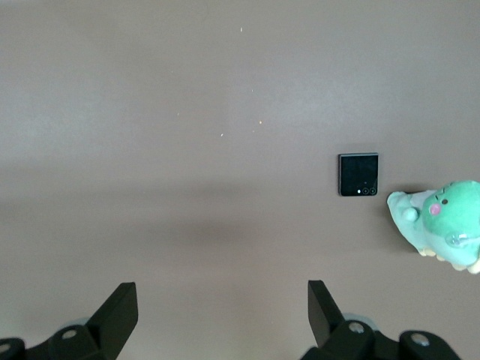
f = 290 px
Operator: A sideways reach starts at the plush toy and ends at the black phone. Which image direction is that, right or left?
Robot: left
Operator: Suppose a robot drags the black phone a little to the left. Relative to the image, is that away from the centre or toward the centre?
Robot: toward the centre
